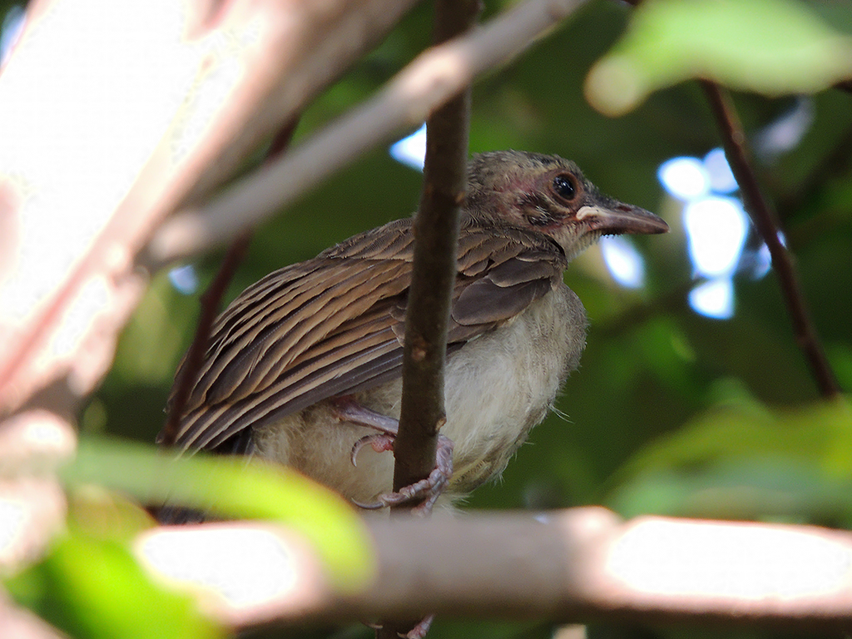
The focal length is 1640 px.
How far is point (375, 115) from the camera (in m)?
0.234
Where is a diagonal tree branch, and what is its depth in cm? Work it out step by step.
Pixel: (770, 236)
Opposite edges: (708, 80), (833, 397)
Apparent size = sqrt((833 - 708)^2 + (397 - 80)^2) = 341 px
True size ≈ 8.7 cm
Depth = focal length * true size / apparent size = 1640 * 8.7 / 341 = 41.8 cm
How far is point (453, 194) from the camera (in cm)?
29.2
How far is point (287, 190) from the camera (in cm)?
22.8
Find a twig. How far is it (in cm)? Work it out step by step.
Pixel: (213, 304)
Opposite edges: (160, 442), (294, 117)
Apparent size = sqrt((294 - 160)^2 + (442 - 117)^2) = 352 px
True size ≈ 7.1 cm
Depth = focal length * true size / apparent size = 1640 * 7.1 / 352 = 33.1 cm
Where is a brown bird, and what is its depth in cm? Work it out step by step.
Pixel: (354, 334)
Opposite edges: (180, 448), (646, 212)
Apparent size = sqrt((646 - 180)^2 + (448 - 212)^2) = 522 px
True size ≈ 13.3 cm
Depth = focal length * true size / apparent size = 1640 * 13.3 / 522 = 41.8 cm
